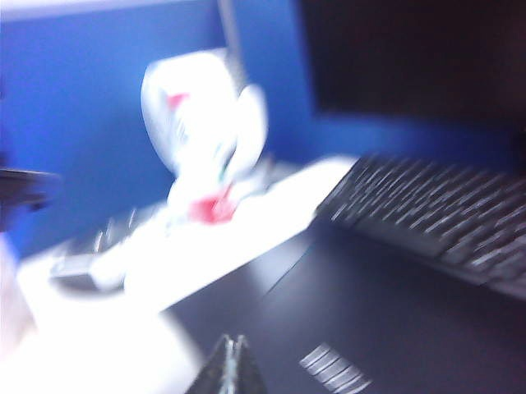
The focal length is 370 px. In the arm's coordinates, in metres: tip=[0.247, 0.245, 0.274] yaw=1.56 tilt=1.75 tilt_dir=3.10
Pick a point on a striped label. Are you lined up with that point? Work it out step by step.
Striped label: pixel (333, 368)
Spot straight below the gripper: below the picture
Error right in the picture ≈ 0.029 m
Error up in the picture ≈ 0.148 m
Picture right, in the arm's axes = (cos(yaw), sin(yaw)) = (cos(1.56), sin(1.56)) = (0.011, 1.000)
Picture up, in the arm's axes = (-sin(yaw), cos(yaw)) = (-1.000, 0.011)
Move = error right * picture right + error up * picture up = 0.029 * (0.011, 1.000) + 0.148 * (-1.000, 0.011) = (-0.148, 0.031) m
New position = tip + move = (0.247, 0.245) + (-0.148, 0.031) = (0.099, 0.276) m
Distance to move = sqrt((-0.148)^2 + 0.031^2) = 0.151 m
Lined up (within 0.02 m)? 0.151 >= 0.02, so no
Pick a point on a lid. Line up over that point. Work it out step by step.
Lid: pixel (386, 329)
Spot straight below the gripper: below the picture
Error right in the picture ≈ 0.079 m
Error up in the picture ≈ 0.180 m
Picture right, in the arm's axes = (cos(yaw), sin(yaw)) = (cos(1.56), sin(1.56)) = (0.011, 1.000)
Picture up, in the arm's axes = (-sin(yaw), cos(yaw)) = (-1.000, 0.011)
Move = error right * picture right + error up * picture up = 0.079 * (0.011, 1.000) + 0.180 * (-1.000, 0.011) = (-0.179, 0.081) m
New position = tip + move = (0.247, 0.245) + (-0.179, 0.081) = (0.068, 0.326) m
Distance to move = sqrt((-0.179)^2 + 0.081^2) = 0.196 m
Lined up already (within 0.02 m)? 0.196 >= 0.02, so no
